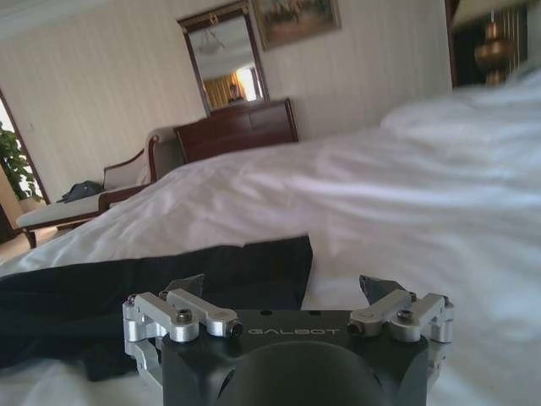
1. Say the depth of the point at (315, 73).
A. 3.36 m B. 1.76 m
A.
2. how far behind the point at (226, 175), depth-wise, is the point at (116, 65)?
A. 1.53 m B. 6.36 m C. 3.96 m D. 2.46 m
D.
3. Estimate the camera's range to the point at (377, 183).
A. 1.33 m B. 0.61 m C. 2.90 m
B.
